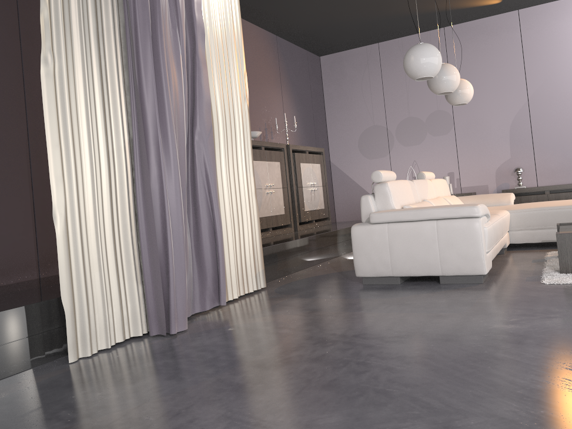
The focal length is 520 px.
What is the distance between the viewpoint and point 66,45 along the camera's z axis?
2.59m

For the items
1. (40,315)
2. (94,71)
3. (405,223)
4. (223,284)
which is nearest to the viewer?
(40,315)

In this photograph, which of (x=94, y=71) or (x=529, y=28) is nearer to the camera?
(x=94, y=71)

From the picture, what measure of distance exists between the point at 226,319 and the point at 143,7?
1.88 metres

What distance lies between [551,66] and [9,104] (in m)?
6.55

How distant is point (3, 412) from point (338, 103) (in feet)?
23.4

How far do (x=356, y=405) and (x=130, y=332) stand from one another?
1591 mm

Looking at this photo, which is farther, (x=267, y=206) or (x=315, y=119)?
(x=315, y=119)

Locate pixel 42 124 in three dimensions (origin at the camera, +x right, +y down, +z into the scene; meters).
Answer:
(-1.78, -0.66, 3.77)

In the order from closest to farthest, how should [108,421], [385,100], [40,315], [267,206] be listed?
[108,421]
[40,315]
[267,206]
[385,100]

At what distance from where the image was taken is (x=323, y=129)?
330 inches

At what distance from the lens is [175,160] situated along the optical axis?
2.98 m

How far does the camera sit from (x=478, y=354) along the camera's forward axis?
2098mm

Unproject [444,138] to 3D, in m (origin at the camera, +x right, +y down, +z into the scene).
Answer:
(2.34, -1.11, 7.64)

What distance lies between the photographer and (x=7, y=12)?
357 cm

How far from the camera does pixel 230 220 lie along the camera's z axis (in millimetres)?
3759

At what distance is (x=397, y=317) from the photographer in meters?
2.82

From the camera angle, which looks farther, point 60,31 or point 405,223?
point 405,223

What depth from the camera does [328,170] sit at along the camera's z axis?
842cm

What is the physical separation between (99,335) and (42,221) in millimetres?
1430

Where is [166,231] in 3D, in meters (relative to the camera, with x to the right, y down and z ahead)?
(-0.66, 0.09, 2.90)

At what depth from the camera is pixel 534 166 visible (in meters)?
7.11

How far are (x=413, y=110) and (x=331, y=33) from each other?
1.71 meters
